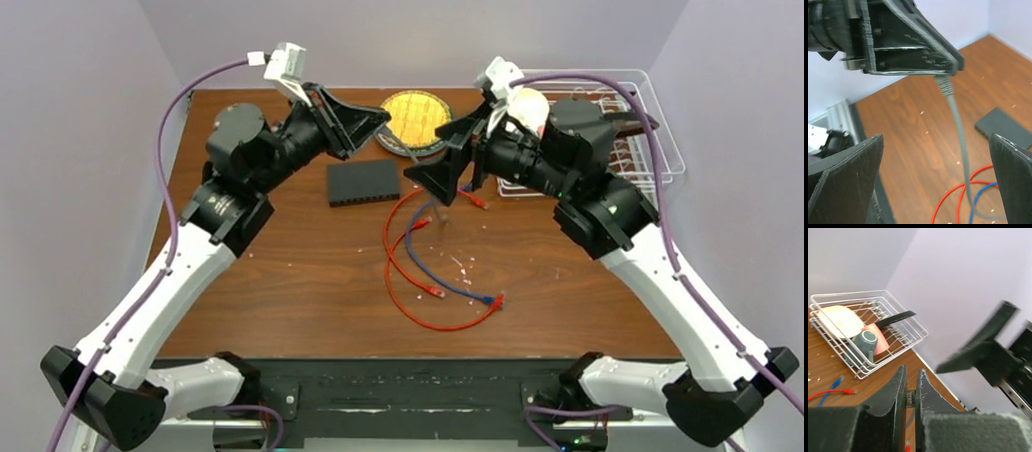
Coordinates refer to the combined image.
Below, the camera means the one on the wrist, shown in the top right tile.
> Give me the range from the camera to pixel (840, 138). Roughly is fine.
55 cm
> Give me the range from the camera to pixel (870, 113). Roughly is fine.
76 cm
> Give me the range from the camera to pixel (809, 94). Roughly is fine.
75 cm
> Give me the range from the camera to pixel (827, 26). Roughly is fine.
20 cm
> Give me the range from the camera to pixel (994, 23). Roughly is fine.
81 cm
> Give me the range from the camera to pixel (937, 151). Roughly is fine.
58 cm
